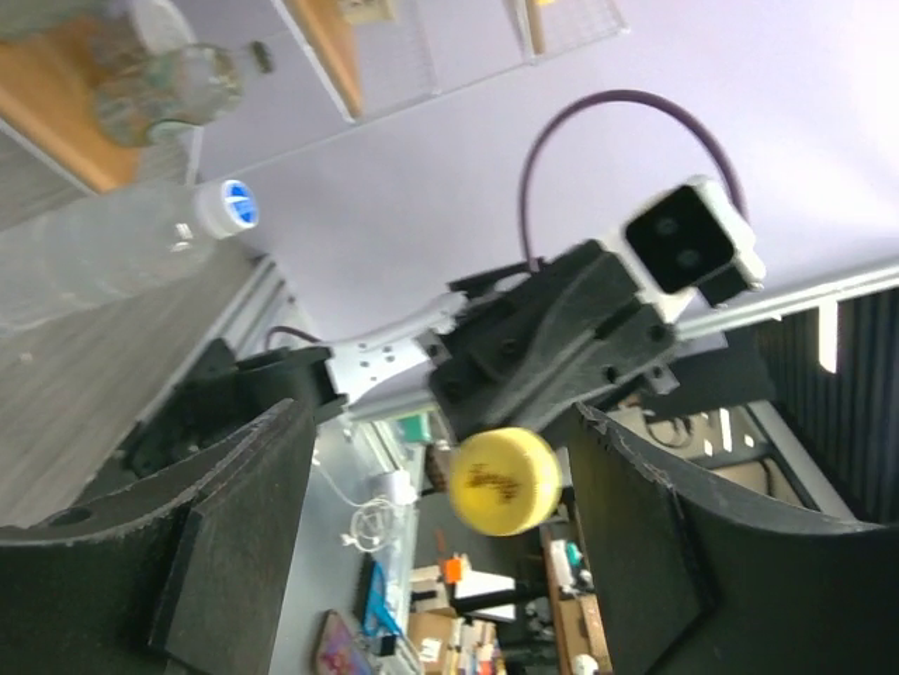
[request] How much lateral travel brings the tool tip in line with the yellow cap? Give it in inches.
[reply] 0.8in to the right.
